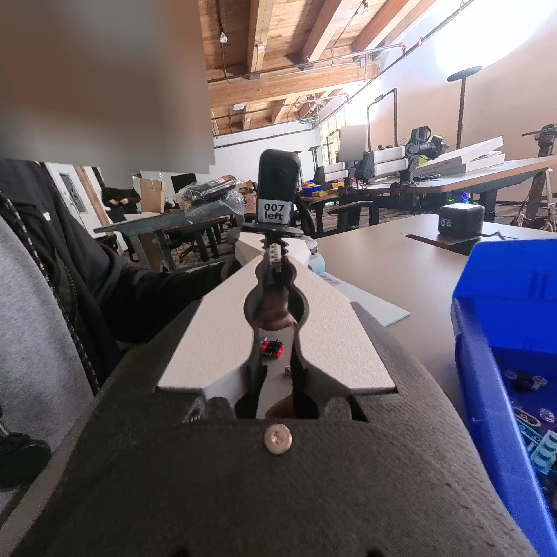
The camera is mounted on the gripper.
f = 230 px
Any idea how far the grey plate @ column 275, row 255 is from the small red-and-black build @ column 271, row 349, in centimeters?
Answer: Roughly 15.4 centimeters.
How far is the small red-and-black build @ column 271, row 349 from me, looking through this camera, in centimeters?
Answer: Roughly 27.5 centimeters.
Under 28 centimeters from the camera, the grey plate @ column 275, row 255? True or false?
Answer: True.
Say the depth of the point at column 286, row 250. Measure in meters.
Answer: Roughly 0.191 meters.
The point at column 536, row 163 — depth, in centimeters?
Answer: Roughly 110.6 centimeters.
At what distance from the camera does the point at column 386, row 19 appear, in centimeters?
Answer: Roughly 404.3 centimeters.
